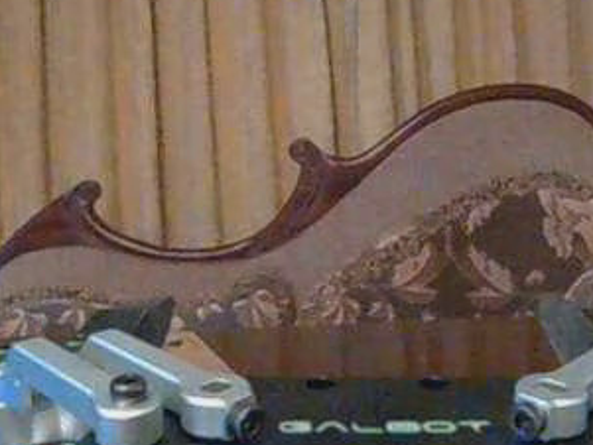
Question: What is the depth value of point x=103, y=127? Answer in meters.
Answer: 2.457 meters or so.

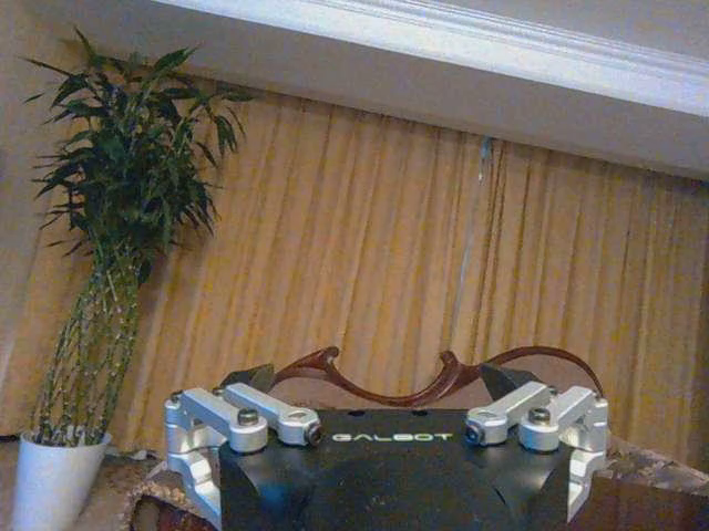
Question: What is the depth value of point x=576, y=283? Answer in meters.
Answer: 2.718 meters or so.

